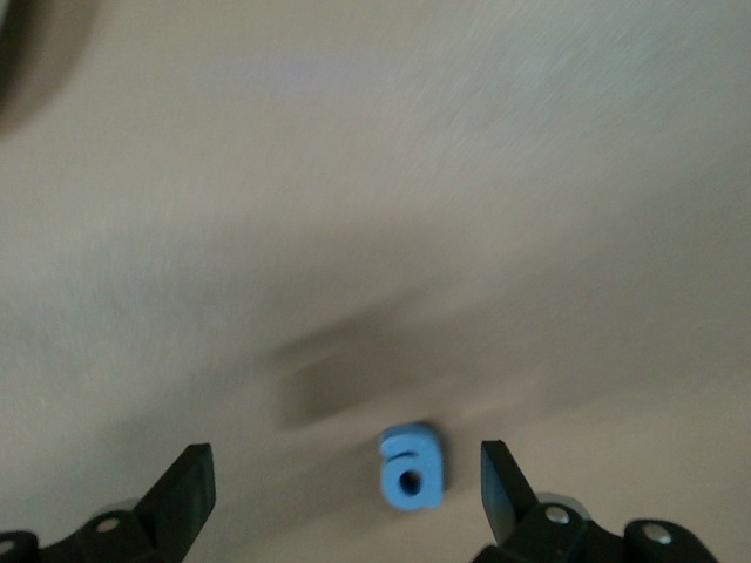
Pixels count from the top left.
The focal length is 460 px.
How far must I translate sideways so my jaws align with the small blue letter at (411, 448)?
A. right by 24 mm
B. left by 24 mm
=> A
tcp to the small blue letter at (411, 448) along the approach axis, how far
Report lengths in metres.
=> 0.010 m.
